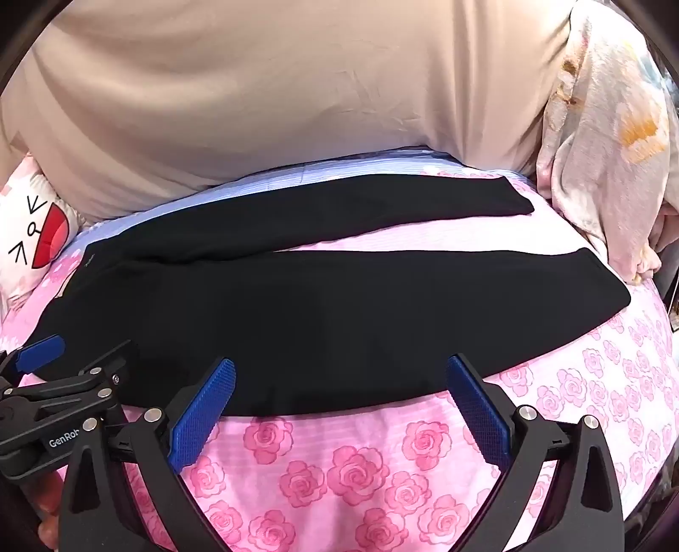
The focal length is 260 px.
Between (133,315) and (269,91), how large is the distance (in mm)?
352

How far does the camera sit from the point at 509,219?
328mm

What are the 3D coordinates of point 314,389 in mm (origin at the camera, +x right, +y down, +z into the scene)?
(-19, 71, 168)

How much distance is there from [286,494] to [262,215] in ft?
1.068

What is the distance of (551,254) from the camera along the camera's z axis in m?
0.264

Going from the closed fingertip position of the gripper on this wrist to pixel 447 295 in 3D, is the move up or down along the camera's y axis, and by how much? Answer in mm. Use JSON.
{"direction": "up", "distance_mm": 27}

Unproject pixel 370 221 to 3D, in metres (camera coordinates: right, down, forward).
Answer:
(0.034, -0.076, 0.316)

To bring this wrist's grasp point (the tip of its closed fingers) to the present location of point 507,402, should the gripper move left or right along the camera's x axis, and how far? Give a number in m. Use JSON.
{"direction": "right", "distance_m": 0.054}

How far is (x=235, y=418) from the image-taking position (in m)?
0.156

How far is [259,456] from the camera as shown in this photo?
0.446ft

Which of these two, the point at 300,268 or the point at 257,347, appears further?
the point at 300,268

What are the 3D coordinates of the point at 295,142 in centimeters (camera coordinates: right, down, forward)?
(-8.0, -23.9, 39.6)

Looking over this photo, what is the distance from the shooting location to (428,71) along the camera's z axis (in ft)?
1.026

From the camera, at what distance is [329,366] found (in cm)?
18.0

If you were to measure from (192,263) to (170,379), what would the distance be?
15.2 cm

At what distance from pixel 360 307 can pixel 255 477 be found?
154mm

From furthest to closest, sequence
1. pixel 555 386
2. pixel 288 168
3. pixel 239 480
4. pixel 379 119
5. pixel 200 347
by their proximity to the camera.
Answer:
pixel 288 168 → pixel 379 119 → pixel 200 347 → pixel 555 386 → pixel 239 480

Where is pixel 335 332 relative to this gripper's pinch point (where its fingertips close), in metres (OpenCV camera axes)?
(-0.007, 0.000, 0.072)

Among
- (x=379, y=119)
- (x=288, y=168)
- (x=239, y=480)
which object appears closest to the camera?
(x=239, y=480)

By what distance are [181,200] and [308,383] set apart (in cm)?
50.2

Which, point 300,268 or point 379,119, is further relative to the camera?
point 379,119

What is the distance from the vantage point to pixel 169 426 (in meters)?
0.058

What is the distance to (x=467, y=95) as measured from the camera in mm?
337

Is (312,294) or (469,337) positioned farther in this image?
(312,294)

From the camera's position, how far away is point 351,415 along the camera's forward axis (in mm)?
158

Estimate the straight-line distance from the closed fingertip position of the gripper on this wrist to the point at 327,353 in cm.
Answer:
6.2

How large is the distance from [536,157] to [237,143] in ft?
1.942
